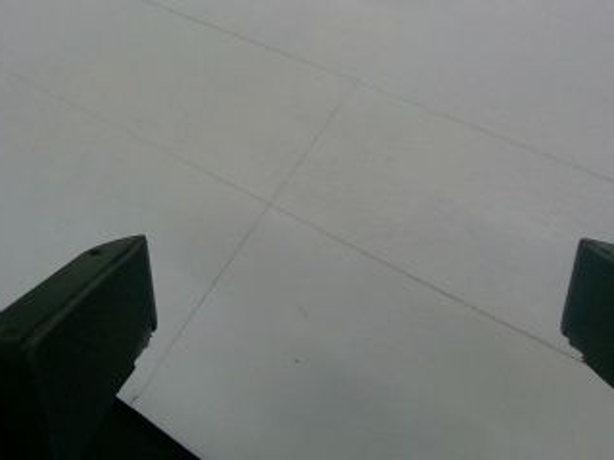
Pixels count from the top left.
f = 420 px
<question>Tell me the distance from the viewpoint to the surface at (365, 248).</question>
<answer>Its depth is about 0.198 m.</answer>
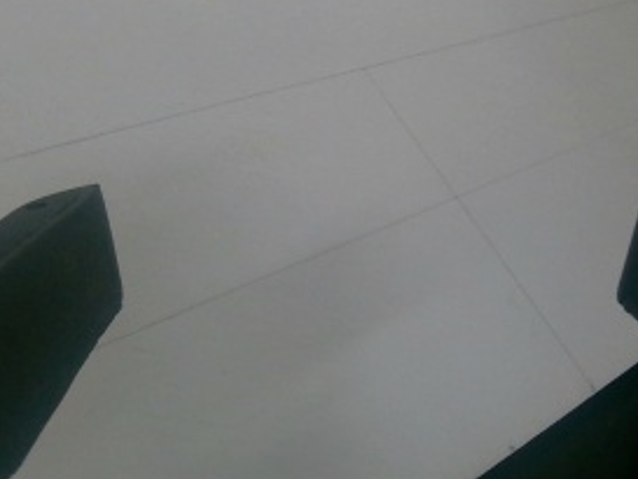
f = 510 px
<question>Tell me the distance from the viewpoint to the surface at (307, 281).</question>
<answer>Its depth is about 0.215 m.</answer>
